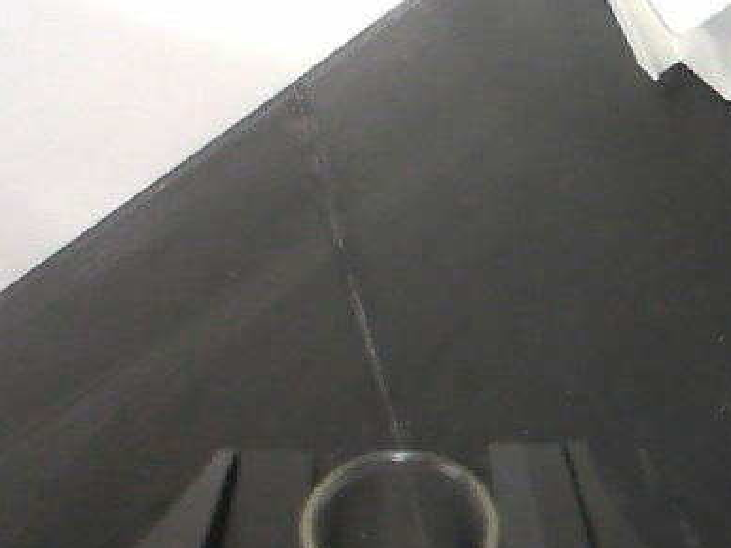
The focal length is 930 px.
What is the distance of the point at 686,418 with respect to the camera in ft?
0.863

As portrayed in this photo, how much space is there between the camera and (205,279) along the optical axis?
0.497m

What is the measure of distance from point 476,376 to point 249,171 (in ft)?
0.887

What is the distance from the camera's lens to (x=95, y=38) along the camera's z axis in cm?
55.2

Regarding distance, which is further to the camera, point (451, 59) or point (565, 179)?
point (451, 59)

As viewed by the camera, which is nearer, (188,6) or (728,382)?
(728,382)

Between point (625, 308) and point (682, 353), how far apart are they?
30mm

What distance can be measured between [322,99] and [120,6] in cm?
12.6

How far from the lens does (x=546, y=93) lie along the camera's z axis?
41.8 centimetres

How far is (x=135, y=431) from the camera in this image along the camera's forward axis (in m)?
0.440

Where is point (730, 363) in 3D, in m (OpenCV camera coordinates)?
(0.106, 0.026, 0.266)

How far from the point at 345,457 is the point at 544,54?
221 mm

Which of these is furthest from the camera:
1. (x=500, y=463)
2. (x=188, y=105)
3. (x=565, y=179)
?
(x=188, y=105)

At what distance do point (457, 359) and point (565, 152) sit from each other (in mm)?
103

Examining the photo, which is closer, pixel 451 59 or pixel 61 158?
pixel 451 59

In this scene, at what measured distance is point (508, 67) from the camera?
454mm

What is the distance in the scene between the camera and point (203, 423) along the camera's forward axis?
409mm

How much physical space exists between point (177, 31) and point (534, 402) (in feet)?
1.169

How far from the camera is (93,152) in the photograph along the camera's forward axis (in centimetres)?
59.0

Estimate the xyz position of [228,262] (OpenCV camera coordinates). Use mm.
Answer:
(-71, -5, 494)

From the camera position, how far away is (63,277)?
0.612 meters

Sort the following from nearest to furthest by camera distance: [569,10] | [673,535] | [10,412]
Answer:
1. [673,535]
2. [569,10]
3. [10,412]

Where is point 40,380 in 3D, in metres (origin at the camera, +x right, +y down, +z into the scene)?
(-0.181, 0.060, 0.535)
